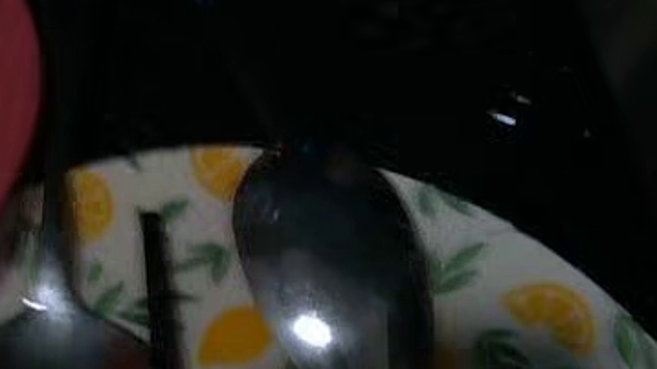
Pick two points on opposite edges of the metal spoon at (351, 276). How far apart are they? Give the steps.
Actual size: about 3.8 cm
Opposite edges: (267, 316), (418, 246)
Apparent size = sqrt((418 - 267)^2 + (316 - 246)^2) = 166 px
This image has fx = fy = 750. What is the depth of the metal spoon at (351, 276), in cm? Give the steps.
Distance = focal length * actual size / apparent size = 750 * 3.8 / 166 = 17.2 cm
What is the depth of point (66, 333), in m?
0.145
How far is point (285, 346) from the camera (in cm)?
15.6
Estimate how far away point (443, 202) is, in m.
0.176
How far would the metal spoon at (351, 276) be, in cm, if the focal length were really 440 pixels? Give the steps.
Distance = focal length * actual size / apparent size = 440 * 3.8 / 166 = 10.1 cm
